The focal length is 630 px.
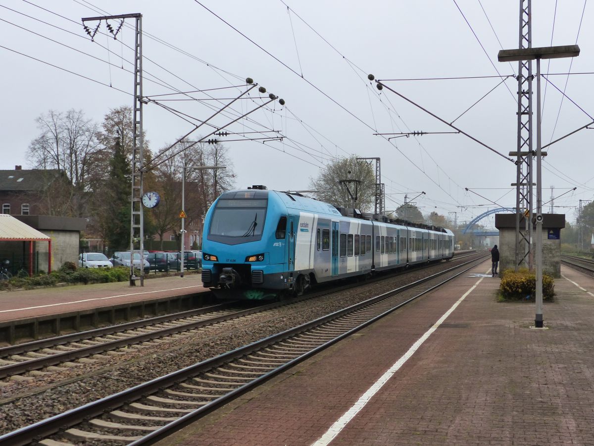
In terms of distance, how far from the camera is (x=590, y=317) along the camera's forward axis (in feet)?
48.5

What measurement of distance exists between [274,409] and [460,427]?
1989mm

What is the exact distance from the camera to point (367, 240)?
28.1 m

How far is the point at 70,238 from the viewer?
27.9 meters

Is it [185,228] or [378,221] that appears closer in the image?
[378,221]

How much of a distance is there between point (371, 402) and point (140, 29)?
62.9ft

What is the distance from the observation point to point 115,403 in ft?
23.0

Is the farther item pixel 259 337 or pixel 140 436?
pixel 259 337

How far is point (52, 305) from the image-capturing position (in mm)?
16891

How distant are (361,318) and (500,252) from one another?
16298mm

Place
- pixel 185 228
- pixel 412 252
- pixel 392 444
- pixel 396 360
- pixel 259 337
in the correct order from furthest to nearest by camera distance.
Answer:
pixel 185 228
pixel 412 252
pixel 259 337
pixel 396 360
pixel 392 444

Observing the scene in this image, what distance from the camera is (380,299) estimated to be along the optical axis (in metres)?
20.6

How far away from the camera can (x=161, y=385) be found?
7.93 m

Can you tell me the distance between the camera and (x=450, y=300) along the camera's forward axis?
1995cm

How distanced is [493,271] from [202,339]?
24.0m

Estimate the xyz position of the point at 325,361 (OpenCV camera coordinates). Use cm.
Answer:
(45, 214, 970)

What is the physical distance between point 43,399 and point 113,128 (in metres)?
51.5

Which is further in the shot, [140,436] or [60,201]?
[60,201]

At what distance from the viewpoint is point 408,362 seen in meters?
9.35

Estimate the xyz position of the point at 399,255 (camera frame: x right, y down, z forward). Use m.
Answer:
(5.95, 1.89, 36.47)

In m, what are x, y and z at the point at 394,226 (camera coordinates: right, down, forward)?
(5.40, 0.21, 34.78)

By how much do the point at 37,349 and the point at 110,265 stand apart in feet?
76.4

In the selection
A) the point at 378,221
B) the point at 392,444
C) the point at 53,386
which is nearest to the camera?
the point at 392,444
